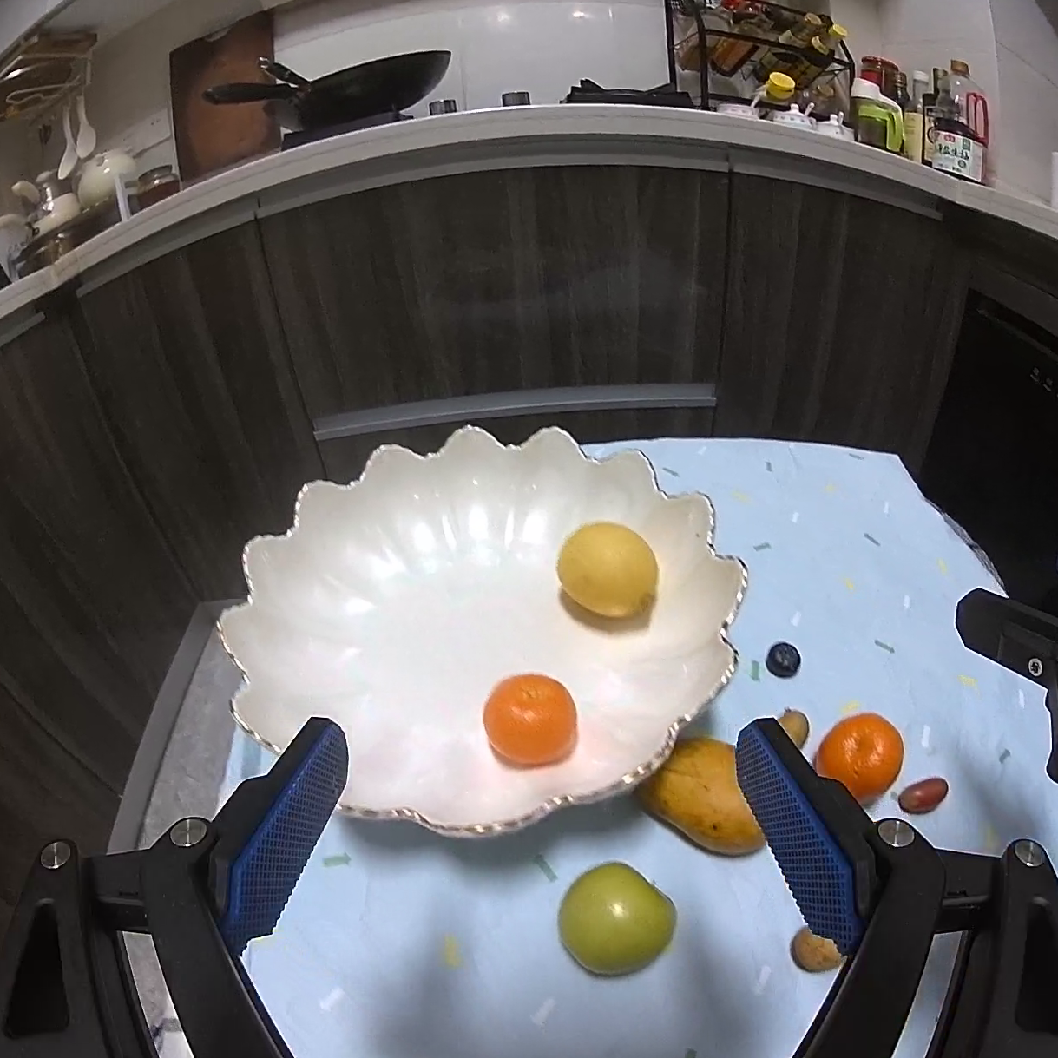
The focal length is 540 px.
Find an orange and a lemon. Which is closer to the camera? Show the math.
Orange: pixel (530, 710), depth ~ 24.1 cm
Lemon: pixel (607, 569), depth ~ 29.3 cm
Compare the depths: 24.1 < 29.3
Closer: orange
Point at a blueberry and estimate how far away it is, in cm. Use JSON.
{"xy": [781, 660], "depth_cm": 29.1}
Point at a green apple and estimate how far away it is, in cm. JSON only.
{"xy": [617, 922], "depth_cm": 16.9}
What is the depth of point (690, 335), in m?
0.65
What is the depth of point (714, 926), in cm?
19.5
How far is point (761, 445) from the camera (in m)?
0.47
